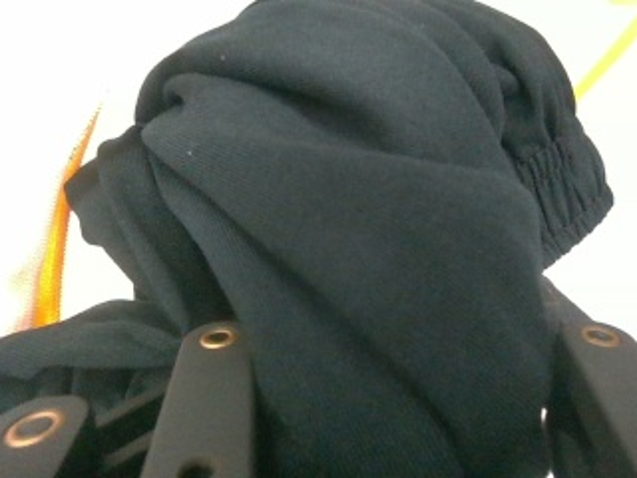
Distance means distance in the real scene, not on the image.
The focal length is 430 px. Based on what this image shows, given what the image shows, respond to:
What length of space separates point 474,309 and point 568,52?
0.794 feet

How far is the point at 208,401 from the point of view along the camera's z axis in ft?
0.204

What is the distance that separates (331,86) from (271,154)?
0.016 m

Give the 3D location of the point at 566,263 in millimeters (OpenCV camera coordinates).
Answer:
(123, 12, 206)

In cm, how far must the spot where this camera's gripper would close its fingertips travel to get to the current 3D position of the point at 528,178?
8.9

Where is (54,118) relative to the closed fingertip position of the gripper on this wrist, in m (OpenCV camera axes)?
(-0.116, -0.052, 0.055)

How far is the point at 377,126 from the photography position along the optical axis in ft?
0.242

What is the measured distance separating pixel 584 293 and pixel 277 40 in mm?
197

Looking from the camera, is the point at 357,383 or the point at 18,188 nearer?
the point at 357,383

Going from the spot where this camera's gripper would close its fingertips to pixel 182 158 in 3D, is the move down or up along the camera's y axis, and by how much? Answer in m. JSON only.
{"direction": "up", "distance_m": 0.021}

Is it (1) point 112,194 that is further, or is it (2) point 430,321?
(1) point 112,194

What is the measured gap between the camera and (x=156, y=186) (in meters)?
0.086

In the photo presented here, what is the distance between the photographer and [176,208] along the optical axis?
80 mm

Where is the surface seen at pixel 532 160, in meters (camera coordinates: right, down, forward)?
(0.083, -0.031, 0.163)

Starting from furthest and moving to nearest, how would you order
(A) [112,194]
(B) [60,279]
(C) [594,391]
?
(B) [60,279] > (A) [112,194] > (C) [594,391]

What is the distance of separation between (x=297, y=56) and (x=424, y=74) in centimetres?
2.3

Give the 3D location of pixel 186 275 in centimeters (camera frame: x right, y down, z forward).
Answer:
(-2.6, 0.7, 8.6)

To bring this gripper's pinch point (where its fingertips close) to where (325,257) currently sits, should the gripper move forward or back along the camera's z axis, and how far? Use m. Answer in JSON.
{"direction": "back", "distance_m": 0.044}

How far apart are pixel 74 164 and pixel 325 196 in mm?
133

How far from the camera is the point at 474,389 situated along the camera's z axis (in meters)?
0.064

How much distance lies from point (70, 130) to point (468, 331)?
16.4 centimetres

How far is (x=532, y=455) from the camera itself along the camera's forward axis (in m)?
0.066

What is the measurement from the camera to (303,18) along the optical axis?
8.3 centimetres

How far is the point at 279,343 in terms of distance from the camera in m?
0.068

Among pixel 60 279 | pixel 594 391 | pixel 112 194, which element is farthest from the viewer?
pixel 60 279

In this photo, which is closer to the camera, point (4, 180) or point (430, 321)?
point (430, 321)

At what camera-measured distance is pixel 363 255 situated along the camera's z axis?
6.8 cm
